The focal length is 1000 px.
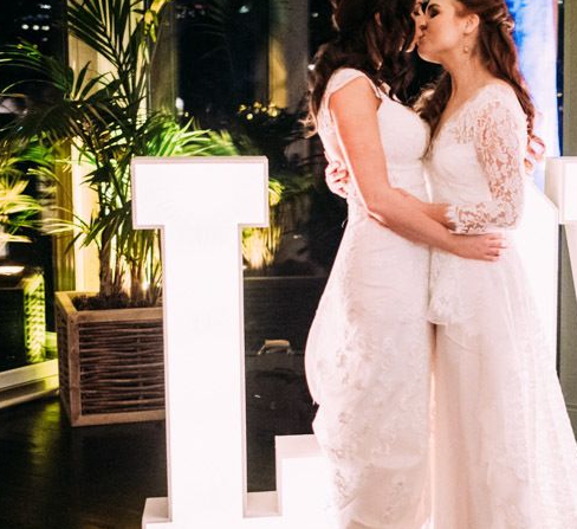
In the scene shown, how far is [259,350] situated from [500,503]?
127 inches

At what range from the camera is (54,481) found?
3.71 m

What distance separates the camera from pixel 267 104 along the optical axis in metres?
5.45

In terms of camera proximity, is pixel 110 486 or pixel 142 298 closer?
pixel 110 486

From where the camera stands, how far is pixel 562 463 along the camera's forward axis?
2.48 meters

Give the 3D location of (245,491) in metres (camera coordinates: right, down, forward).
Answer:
(-0.12, 0.62, 2.72)

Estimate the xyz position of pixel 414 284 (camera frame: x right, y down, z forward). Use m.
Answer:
(0.31, 0.05, 2.48)

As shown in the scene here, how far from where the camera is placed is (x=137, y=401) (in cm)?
469

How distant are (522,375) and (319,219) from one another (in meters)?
3.08

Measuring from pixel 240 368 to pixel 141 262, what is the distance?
2203 mm

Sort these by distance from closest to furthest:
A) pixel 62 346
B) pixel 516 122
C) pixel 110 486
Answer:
pixel 516 122 < pixel 110 486 < pixel 62 346

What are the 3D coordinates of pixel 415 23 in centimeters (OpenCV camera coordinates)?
(31, -59, 246)

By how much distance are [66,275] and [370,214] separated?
3348mm

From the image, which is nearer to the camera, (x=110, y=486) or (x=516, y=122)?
(x=516, y=122)

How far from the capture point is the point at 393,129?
2.47 metres

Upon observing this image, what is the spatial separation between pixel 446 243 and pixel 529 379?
40 cm

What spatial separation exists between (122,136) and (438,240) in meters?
2.60

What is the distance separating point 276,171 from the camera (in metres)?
5.40

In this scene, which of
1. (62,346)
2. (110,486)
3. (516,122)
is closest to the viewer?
(516,122)

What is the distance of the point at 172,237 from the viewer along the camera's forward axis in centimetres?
265

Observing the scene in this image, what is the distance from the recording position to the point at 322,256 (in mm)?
5463

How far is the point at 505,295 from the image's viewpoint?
2476 millimetres

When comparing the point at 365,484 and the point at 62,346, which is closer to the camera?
the point at 365,484
